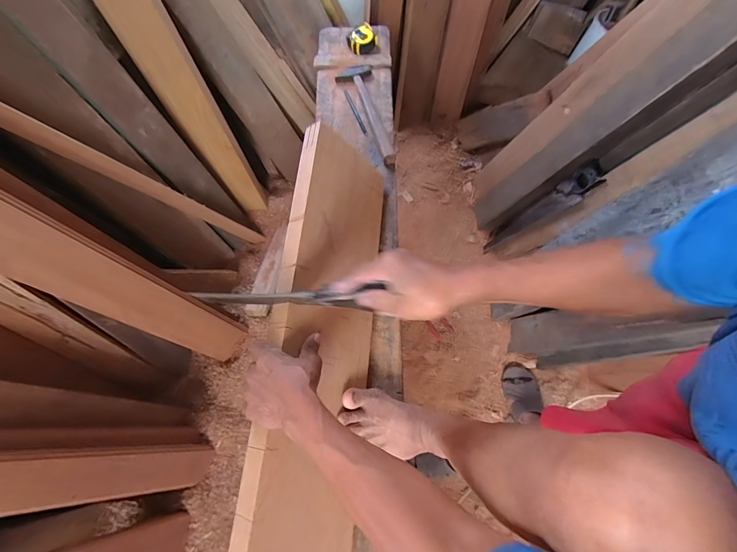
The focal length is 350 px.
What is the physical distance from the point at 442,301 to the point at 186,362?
0.79 meters

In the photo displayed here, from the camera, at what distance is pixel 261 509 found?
44.4 cm

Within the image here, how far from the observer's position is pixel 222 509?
31.15 inches

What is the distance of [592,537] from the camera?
227 millimetres

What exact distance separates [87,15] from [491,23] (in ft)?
4.28

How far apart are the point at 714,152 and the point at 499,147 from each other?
73.1 cm

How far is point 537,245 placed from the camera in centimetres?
112.9

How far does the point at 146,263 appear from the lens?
72.6 cm

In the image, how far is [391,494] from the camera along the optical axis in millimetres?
333

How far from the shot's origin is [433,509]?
1.059 ft

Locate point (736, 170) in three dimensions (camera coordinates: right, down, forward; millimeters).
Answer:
(661, -189, 636)

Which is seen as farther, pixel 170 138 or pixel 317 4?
pixel 317 4

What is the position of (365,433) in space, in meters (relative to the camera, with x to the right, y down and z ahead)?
(-0.005, 0.255, 0.575)

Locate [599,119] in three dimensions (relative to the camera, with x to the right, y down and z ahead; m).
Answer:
(0.582, -0.396, 0.895)

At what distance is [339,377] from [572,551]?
1.262 feet

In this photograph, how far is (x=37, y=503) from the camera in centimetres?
55.7

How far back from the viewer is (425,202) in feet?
4.57

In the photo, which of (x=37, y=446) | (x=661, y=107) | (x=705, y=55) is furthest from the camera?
(x=661, y=107)

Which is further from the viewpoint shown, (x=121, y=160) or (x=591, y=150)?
(x=591, y=150)

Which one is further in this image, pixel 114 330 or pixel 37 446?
pixel 114 330

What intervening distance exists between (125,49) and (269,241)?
585 millimetres

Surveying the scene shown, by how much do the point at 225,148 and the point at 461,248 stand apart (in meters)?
0.87

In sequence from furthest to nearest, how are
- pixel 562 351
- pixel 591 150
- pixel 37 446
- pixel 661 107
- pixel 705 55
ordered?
1. pixel 562 351
2. pixel 591 150
3. pixel 661 107
4. pixel 705 55
5. pixel 37 446
